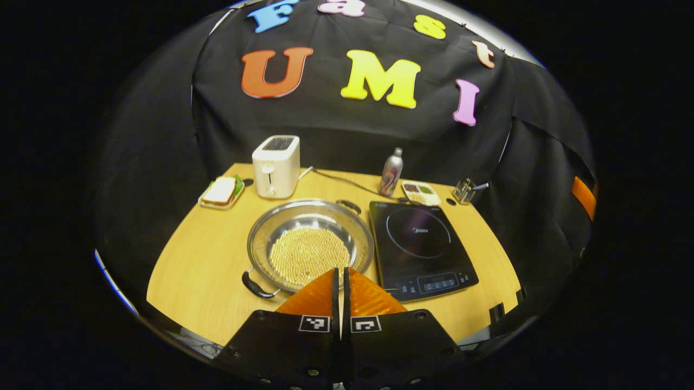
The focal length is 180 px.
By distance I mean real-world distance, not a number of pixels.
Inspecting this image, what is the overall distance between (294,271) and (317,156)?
58.3cm

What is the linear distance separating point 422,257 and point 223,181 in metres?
0.668

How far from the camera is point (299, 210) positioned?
438mm

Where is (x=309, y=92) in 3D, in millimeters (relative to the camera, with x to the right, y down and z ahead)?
(-146, -480, 567)

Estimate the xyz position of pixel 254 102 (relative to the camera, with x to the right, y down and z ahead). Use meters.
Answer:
(-0.390, -0.456, 0.554)

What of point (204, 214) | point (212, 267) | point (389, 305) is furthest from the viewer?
point (204, 214)

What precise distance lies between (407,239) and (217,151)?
3.011 feet

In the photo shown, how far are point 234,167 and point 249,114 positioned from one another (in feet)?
0.930

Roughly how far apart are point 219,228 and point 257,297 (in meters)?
0.252

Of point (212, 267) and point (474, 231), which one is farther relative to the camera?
point (474, 231)

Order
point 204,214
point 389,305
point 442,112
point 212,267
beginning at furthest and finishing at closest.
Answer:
1. point 442,112
2. point 204,214
3. point 212,267
4. point 389,305

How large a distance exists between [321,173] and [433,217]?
1.596 feet

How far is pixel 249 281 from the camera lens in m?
0.235

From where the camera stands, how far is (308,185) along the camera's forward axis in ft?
2.074

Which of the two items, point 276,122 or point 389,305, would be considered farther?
point 276,122

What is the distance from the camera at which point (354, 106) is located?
0.625 meters

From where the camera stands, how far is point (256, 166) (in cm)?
46.1

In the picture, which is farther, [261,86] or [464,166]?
[464,166]

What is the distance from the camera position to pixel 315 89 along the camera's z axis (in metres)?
0.563

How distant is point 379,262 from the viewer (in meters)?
0.340

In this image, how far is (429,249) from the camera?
0.373 meters

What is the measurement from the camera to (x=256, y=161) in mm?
454

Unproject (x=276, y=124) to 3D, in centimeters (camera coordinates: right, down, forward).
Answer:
(-29.9, -35.6, 64.0)
